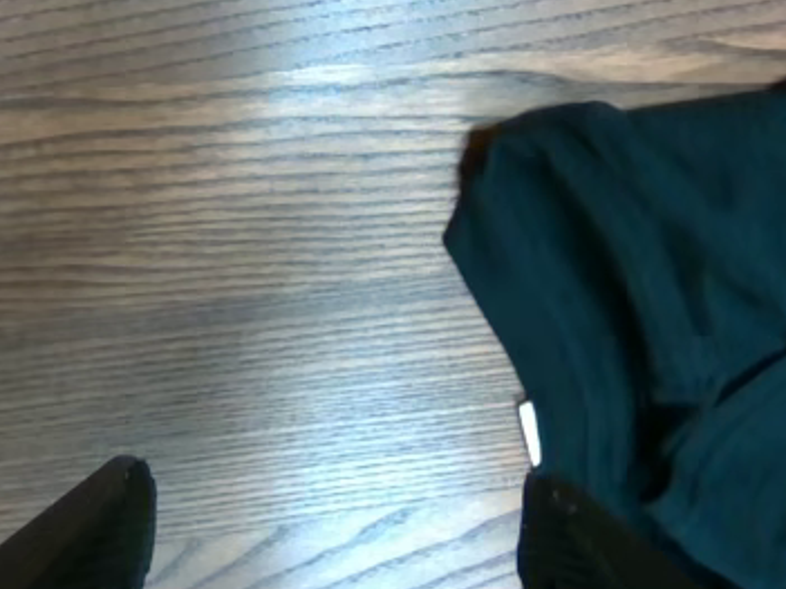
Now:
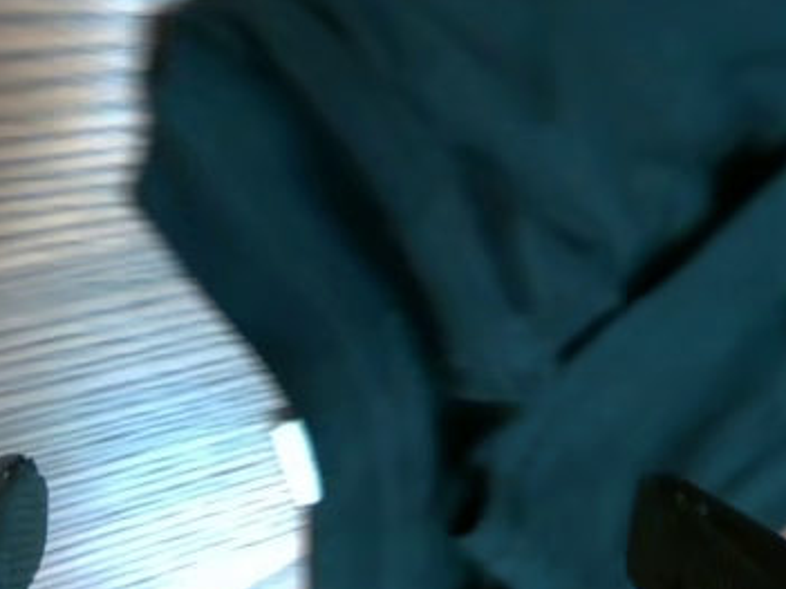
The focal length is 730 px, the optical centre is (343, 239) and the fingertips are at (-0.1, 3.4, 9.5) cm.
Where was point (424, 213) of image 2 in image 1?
[640, 266]
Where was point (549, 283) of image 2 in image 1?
[727, 325]
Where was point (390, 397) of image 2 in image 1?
[602, 395]
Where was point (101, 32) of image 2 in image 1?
[443, 142]
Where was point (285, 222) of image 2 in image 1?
[541, 266]
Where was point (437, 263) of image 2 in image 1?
[642, 303]
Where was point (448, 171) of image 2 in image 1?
[657, 238]
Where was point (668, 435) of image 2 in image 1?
out of view
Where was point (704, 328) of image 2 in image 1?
out of view
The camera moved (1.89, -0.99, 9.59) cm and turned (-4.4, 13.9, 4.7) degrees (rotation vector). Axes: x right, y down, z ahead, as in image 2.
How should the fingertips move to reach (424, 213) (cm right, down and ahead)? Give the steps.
Same point in image 1: (640, 266)
Lens distortion: small, but there's too little parallax to triangulate reliably
Estimated depth ≈ 17.2 cm
Right of the camera = (x − centre x) × depth / focal length = (424 − 343) × 17.2 / 730 = 1.9 cm
Down from the camera = (y − centre y) × depth / focal length = (213 − 239) × 17.2 / 730 = -0.6 cm
Offset = (right, down, depth) − fingertips = (1.9, -0.6, 17.2) − (-0.1, 3.4, 9.5) = (2.0, -4.0, 7.7) cm
Would the fingertips close on that exact spot? no
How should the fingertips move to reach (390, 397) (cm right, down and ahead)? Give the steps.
Same point in image 1: (602, 395)
Lens distortion: small
With the camera's turn undone = (602, 395) rotated by (4.4, -13.9, -4.7) degrees = (422, 317)
Parallax in y = 317 − 397 = -80 px
Pixels from centre = 317 − 239 = 78 px
Depth = (focal length × move down − pixels from centre × move ahead) / parallax = (730 × (-0.99) − 78 × 9.59) / (-80) = (-722.7 − 748.02) / (-80) = -1470.72 / (-80) = 18.4 cm
Right of the camera = (x − centre x) × depth / focal length = (390 − 343) × 18.4 / 730 = 1.2 cm
Down from the camera = (y − centre y) × depth / focal length = (397 − 239) × 18.4 / 730 = 4.0 cm
Offset = (right, down, depth) − fingertips = (1.2, 4.0, 18.4) − (-0.1, 3.4, 9.5) = (1.3, 0.6, 8.9) cm
Would the fingertips close on that exact spot? no
